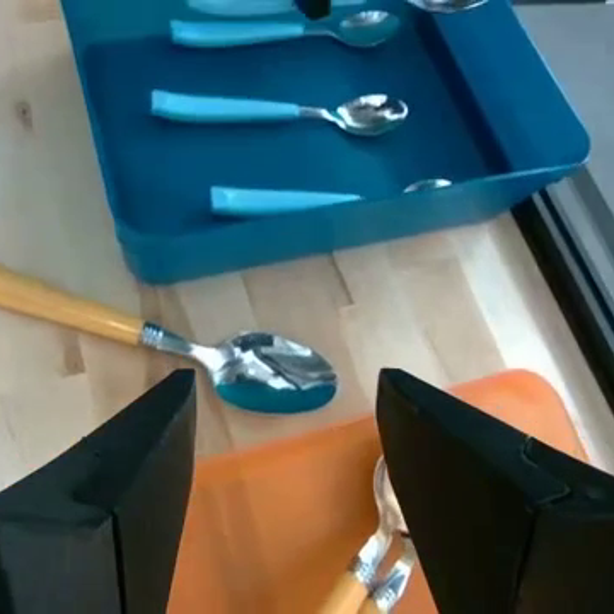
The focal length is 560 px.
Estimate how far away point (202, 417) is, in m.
0.266
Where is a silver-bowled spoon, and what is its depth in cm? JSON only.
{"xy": [365, 28], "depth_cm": 36.8}
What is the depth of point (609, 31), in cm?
180.4
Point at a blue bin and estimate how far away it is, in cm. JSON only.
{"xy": [492, 135], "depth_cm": 35.2}
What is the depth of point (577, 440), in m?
0.296
